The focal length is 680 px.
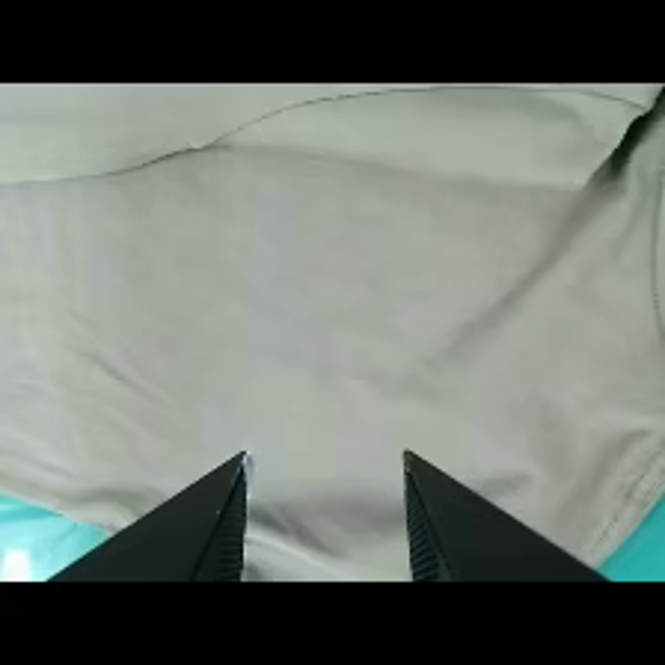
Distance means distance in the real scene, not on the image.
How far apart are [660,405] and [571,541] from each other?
74 mm

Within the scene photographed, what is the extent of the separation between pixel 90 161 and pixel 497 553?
1.092 feet

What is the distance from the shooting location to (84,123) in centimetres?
35.8

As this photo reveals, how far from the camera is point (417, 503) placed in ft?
0.47

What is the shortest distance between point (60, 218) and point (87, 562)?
0.33 metres

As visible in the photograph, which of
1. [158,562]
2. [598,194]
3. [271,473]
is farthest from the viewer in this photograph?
[271,473]

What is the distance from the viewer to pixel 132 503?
1.416 feet

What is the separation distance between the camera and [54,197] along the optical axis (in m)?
0.40

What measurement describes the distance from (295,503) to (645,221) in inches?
8.60

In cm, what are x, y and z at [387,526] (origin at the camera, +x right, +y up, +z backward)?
(5.1, -8.2, -35.3)

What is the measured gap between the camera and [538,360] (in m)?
0.30

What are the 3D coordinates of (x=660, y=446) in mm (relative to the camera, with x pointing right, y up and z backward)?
(153, -32, -281)

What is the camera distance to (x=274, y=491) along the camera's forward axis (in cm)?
38.0

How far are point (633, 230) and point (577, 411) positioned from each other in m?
0.08

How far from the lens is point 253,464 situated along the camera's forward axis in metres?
0.38

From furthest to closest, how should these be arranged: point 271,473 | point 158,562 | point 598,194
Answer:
point 271,473 → point 598,194 → point 158,562

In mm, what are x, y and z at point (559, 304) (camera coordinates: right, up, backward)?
(115, 28, -289)

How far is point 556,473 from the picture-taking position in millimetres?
307

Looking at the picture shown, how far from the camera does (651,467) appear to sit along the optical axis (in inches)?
11.12

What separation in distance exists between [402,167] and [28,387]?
10.99 inches

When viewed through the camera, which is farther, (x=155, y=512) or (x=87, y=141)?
(x=87, y=141)

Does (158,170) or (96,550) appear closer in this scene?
(96,550)
